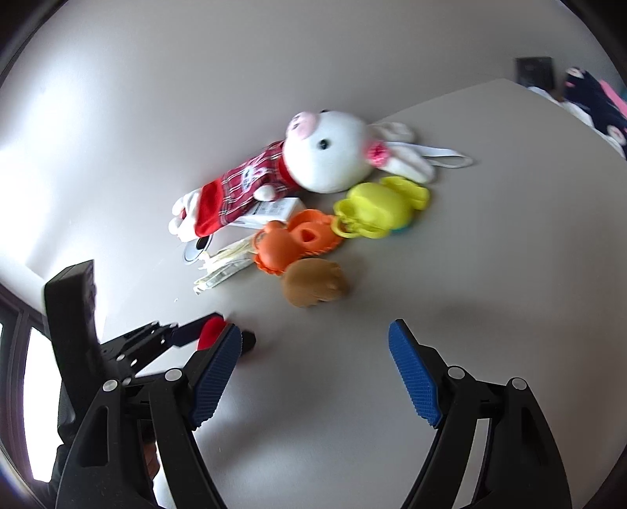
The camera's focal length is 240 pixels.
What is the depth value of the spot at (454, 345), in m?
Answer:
0.125 meters or so.
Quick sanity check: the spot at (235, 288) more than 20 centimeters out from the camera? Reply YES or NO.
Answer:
YES
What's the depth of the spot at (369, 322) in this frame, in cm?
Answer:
Roughly 16.1 centimeters from the viewpoint.
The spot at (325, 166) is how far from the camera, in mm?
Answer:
I'd say 197 millimeters.
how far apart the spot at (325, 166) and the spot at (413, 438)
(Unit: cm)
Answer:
That's roughly 21.5 centimeters.
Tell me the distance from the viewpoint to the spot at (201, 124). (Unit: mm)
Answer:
Depth: 238 millimeters.
